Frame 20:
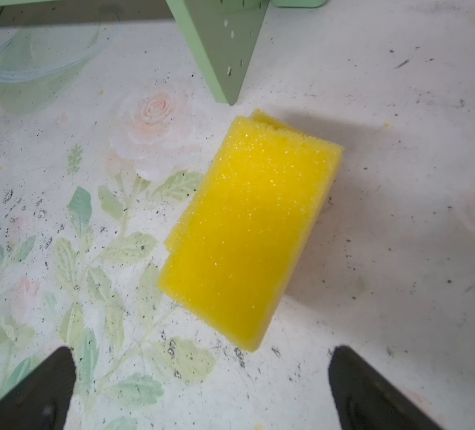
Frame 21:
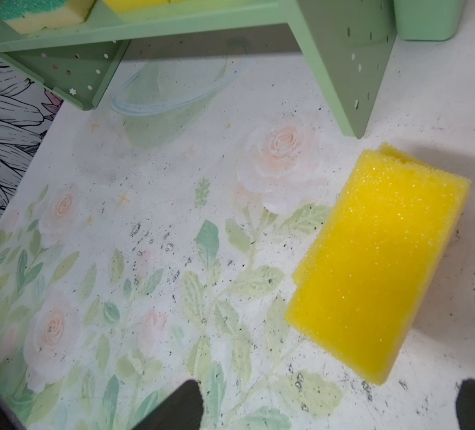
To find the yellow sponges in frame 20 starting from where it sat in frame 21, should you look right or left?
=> left
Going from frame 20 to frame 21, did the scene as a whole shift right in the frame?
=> yes
